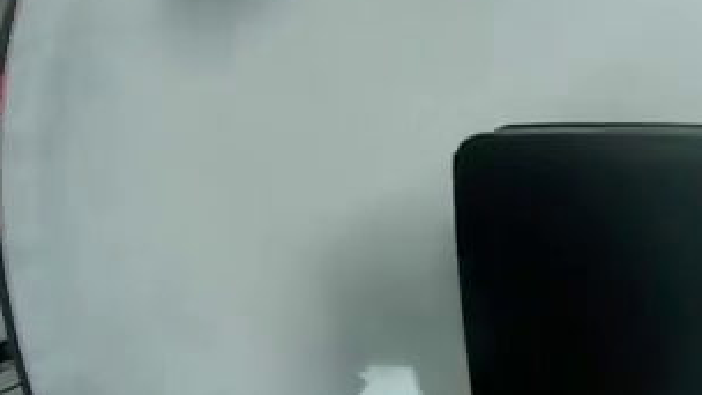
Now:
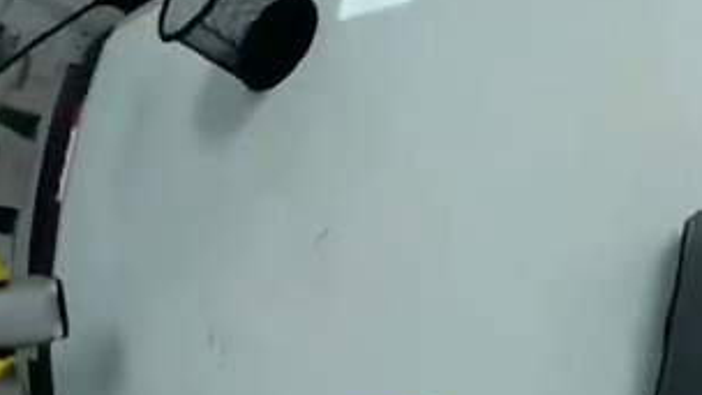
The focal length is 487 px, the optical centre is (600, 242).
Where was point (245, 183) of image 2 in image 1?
[347, 96]
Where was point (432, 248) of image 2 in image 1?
out of view
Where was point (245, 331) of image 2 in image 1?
out of view
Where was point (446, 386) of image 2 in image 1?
out of view
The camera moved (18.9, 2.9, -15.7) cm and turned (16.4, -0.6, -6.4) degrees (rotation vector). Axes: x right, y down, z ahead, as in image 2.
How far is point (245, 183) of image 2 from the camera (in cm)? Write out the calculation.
In image 1: (347, 96)
Lens distortion: too large to triangulate
Estimated depth ≈ 27.3 cm
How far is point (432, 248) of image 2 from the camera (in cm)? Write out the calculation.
In image 1: out of view, so can't triangulate
Estimated depth ≈ 24.9 cm
